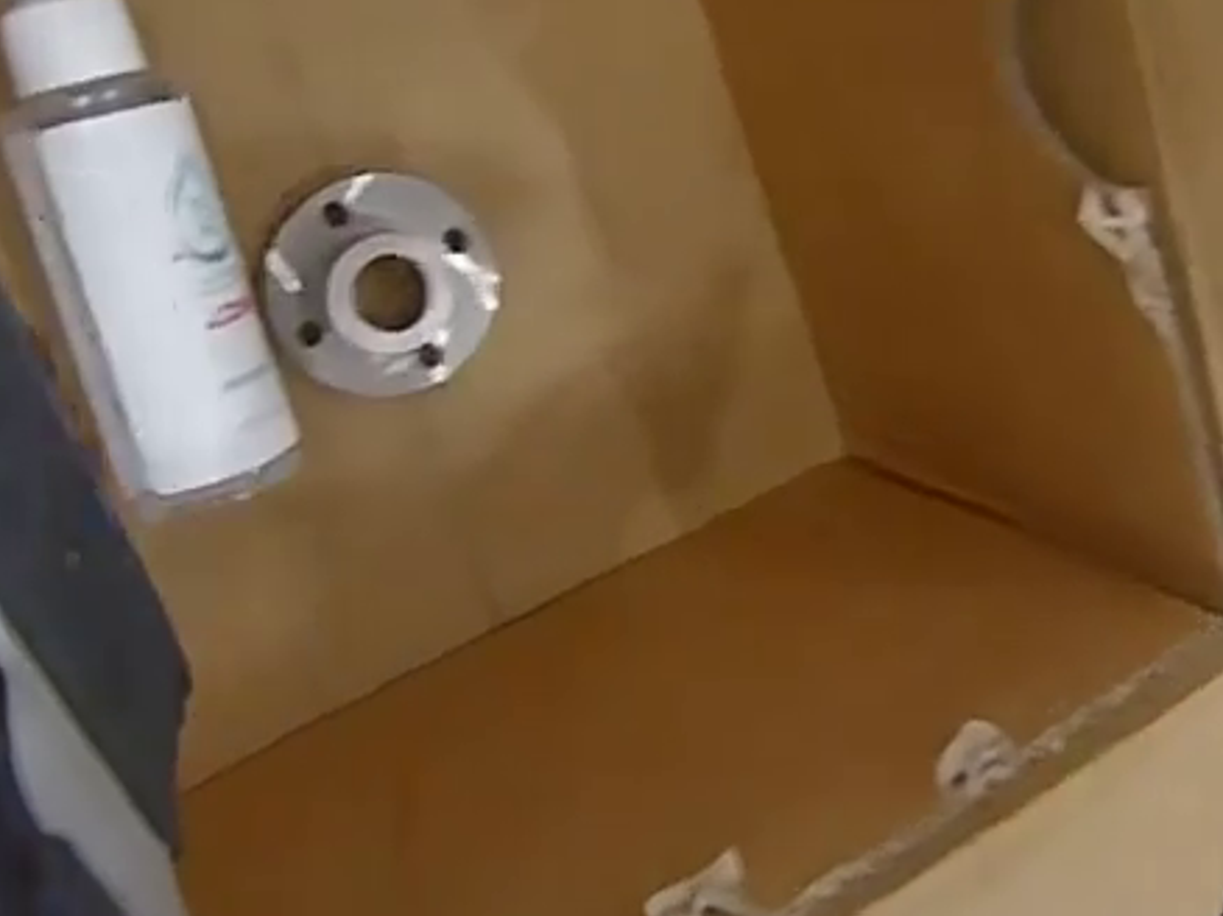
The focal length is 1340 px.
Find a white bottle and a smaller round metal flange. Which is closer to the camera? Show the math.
White bottle: pixel (101, 146), depth ≈ 28.0 cm
Smaller round metal flange: pixel (375, 280), depth ≈ 33.0 cm
Depths: 28.0 < 33.0
Answer: white bottle
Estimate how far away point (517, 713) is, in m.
0.316
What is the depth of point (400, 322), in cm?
33.3
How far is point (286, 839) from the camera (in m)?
0.295
